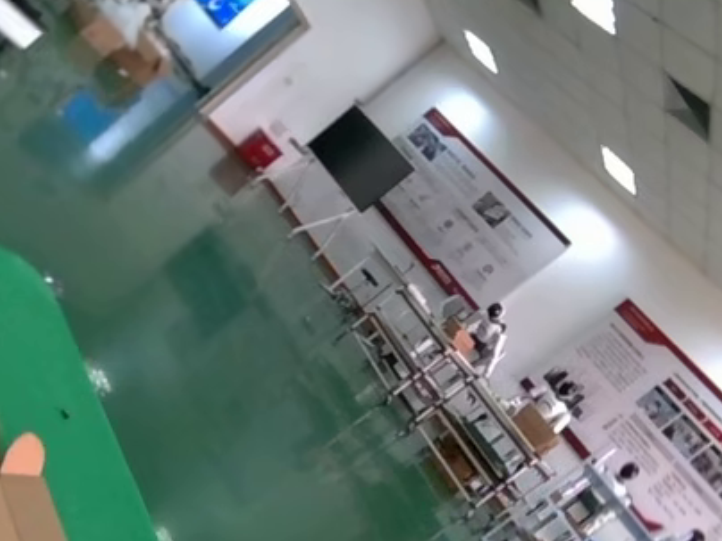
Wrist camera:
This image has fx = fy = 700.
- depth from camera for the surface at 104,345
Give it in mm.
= 2690
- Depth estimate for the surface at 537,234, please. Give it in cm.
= 594.6
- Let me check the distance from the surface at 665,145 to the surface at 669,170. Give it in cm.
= 21.3
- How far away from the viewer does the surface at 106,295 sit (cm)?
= 302.0
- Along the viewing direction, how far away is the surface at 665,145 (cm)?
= 471.6
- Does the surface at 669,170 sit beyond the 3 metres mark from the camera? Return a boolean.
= true
